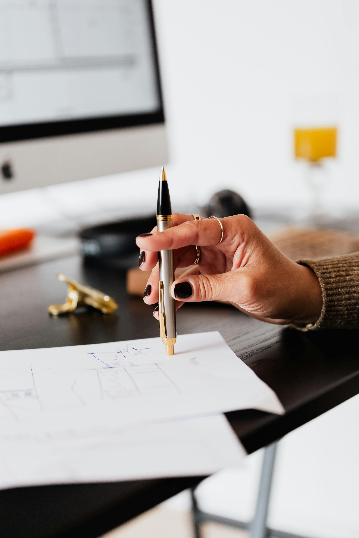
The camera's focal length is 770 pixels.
The true width of the silver and gold ballpoint pen is 11 mm.
The silver and gold ballpoint pen lies at roughly 557 mm from the camera.
The longest visible dimension of the silver and gold ballpoint pen is 135 mm.
